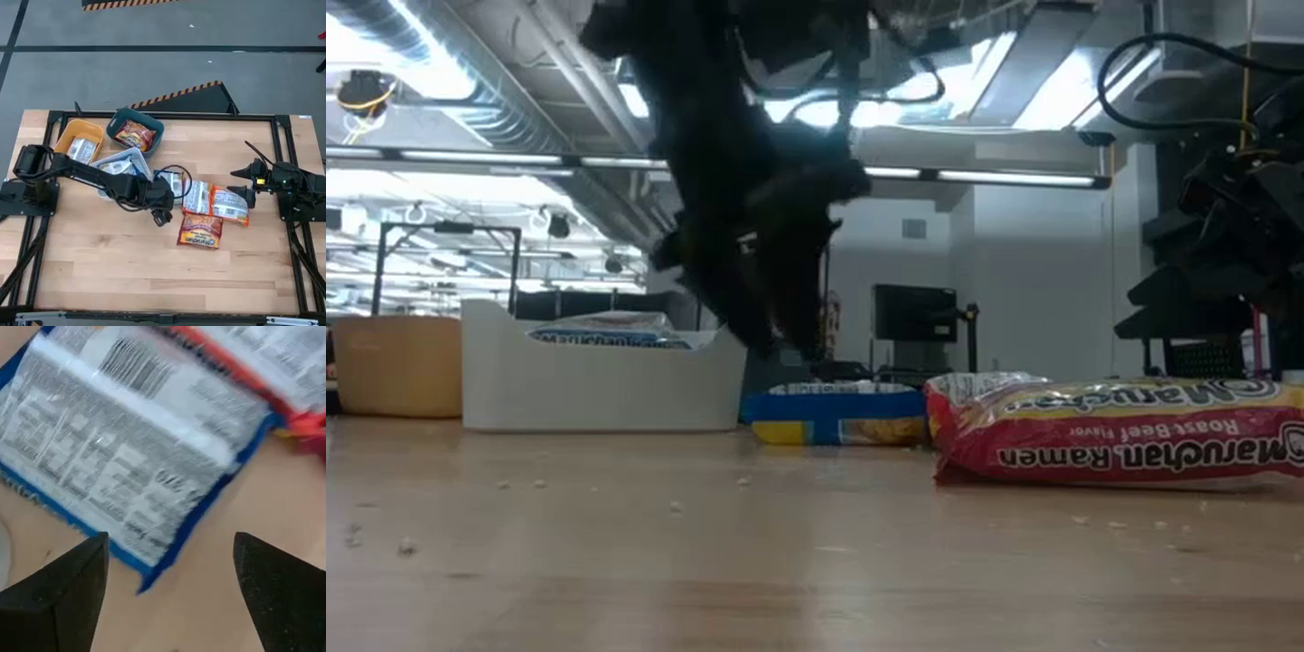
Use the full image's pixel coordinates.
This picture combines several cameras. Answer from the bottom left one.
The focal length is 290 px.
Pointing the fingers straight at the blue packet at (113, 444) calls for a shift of 0.02 m left and 0.03 m up.
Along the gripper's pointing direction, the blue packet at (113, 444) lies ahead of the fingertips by 0.04 m.
